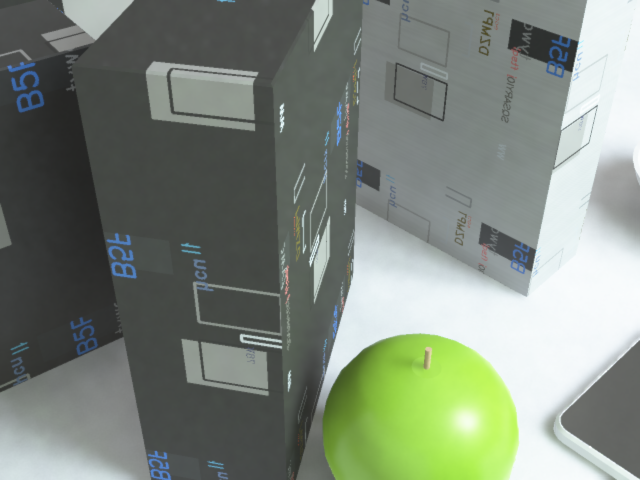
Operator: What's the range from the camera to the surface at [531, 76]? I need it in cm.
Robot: It's 41.7 centimetres away.
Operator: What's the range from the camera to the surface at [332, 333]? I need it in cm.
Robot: It's 44.5 centimetres away.
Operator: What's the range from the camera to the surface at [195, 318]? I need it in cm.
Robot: It's 31.5 centimetres away.
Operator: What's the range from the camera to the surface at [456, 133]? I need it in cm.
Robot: It's 46.8 centimetres away.
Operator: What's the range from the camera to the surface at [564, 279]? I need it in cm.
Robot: It's 50.0 centimetres away.
